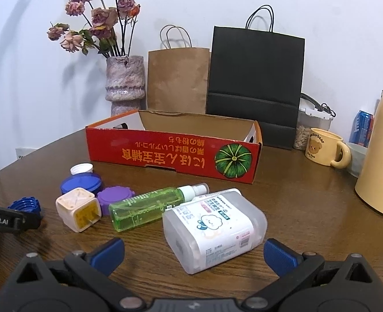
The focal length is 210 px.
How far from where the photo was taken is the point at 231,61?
538 mm

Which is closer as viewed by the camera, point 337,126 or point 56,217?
point 56,217

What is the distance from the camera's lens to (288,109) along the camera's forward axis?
0.532 m

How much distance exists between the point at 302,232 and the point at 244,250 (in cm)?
10.1

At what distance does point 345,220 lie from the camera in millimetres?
252

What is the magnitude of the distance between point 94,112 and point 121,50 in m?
0.329

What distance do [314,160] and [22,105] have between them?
1.367m

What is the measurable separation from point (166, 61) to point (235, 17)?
0.273m

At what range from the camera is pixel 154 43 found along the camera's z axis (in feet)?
2.202

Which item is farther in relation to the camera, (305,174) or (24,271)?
(305,174)

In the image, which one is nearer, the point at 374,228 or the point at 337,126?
the point at 374,228

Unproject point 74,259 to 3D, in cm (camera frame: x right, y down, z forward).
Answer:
(-5.0, 4.1, 7.3)

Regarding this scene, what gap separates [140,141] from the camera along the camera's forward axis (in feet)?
1.199

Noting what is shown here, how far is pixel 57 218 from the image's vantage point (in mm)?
228

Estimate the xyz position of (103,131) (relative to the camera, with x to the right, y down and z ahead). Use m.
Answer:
(-0.164, -0.050, 0.377)

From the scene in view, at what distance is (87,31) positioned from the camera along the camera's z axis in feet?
1.899

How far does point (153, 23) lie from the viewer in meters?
0.646
